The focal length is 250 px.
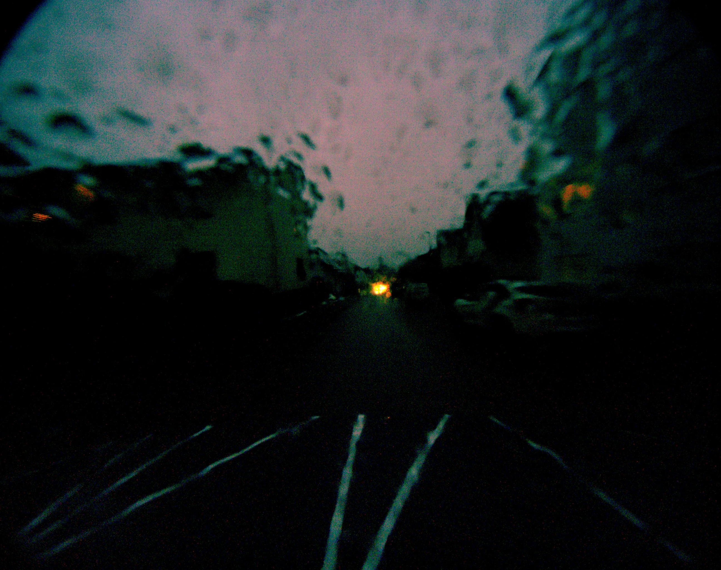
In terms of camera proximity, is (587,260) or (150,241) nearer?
(587,260)

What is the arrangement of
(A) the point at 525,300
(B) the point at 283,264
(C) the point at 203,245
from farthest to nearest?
(B) the point at 283,264 → (C) the point at 203,245 → (A) the point at 525,300

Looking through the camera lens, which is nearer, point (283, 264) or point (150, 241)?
point (150, 241)

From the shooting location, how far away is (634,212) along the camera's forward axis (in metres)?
6.70

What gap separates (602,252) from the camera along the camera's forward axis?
301 inches

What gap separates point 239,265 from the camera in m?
10.5

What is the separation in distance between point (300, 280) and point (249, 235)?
277 inches

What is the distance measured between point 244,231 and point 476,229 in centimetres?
1708

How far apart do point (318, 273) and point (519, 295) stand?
116 ft

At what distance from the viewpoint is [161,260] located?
35.4 ft

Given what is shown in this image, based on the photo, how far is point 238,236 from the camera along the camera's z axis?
34.2ft

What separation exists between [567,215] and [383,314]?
382 inches

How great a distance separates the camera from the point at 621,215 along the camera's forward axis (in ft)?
23.2

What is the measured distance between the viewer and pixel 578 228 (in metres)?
8.49

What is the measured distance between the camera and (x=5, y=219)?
1235 centimetres

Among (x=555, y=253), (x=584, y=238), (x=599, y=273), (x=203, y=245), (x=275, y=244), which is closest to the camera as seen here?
(x=599, y=273)

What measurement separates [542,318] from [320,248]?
4913 centimetres

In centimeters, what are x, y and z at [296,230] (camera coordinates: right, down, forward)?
(-464, -403, 1789)

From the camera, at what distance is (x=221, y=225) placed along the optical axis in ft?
34.2

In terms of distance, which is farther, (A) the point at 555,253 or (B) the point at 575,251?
(A) the point at 555,253

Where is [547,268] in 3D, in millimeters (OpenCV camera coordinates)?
(7344, -742, 10004)

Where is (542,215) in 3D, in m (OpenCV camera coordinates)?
(7.25, -2.91, 10.20)

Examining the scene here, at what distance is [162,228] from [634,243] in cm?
1619
